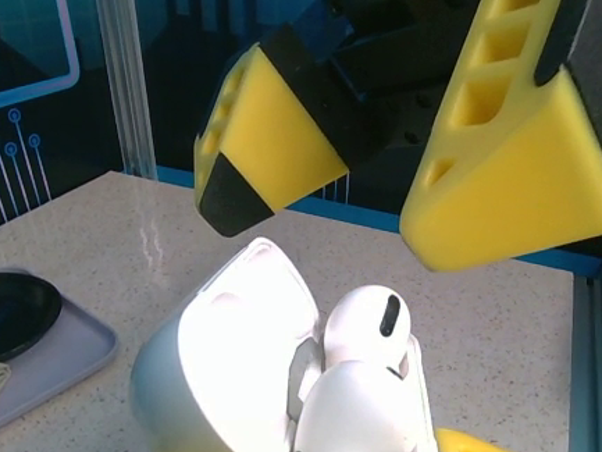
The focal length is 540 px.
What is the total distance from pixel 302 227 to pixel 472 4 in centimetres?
58.8

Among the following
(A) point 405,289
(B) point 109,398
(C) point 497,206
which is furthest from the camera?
(A) point 405,289

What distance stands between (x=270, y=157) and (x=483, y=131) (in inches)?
4.23

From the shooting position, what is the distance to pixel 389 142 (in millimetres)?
220

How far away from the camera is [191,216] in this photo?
75.8cm

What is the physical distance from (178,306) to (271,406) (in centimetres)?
52.0

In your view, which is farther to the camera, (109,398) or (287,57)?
(109,398)

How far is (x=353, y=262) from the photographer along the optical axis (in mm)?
654

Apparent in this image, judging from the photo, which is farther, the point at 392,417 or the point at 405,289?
the point at 405,289

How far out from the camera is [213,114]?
20.0 centimetres

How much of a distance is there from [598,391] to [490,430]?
0.126 meters

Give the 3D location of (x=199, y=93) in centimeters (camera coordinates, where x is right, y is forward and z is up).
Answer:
(-15.2, 85.0, 19.8)

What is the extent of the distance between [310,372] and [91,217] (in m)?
0.725

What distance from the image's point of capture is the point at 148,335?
0.533m

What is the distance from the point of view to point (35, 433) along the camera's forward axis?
1.407ft

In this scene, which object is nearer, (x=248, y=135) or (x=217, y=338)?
(x=217, y=338)

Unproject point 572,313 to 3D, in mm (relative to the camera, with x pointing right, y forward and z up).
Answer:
(295, 559, -95)

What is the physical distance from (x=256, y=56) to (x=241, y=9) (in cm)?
62.4

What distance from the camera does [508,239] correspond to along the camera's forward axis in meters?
0.100

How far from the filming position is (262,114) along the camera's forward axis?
0.191 metres

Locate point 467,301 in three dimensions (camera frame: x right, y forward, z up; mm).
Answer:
(185, 582, -83)

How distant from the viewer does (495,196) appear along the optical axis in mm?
95

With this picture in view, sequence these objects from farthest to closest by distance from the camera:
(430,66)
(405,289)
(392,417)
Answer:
(405,289), (430,66), (392,417)
